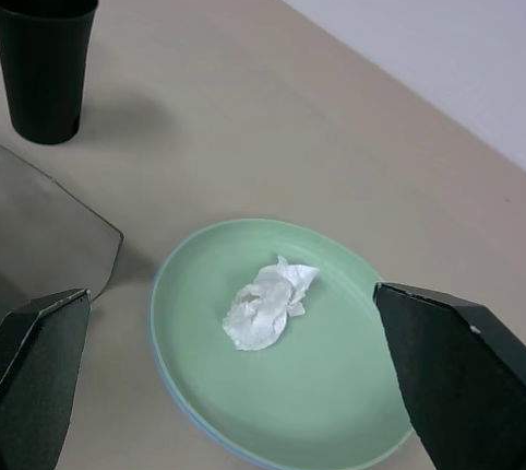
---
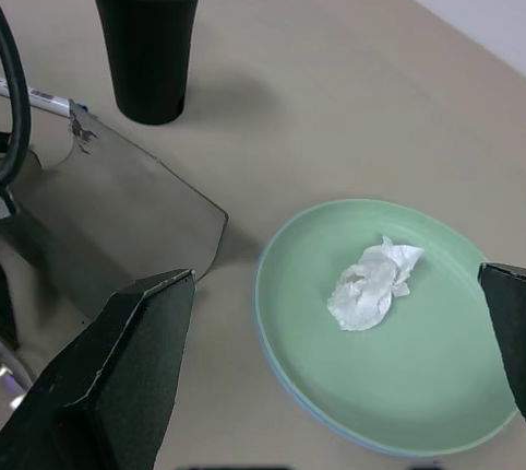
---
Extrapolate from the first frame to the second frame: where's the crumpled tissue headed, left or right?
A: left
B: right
B
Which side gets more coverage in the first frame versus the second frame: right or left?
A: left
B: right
B
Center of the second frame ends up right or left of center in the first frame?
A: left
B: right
A
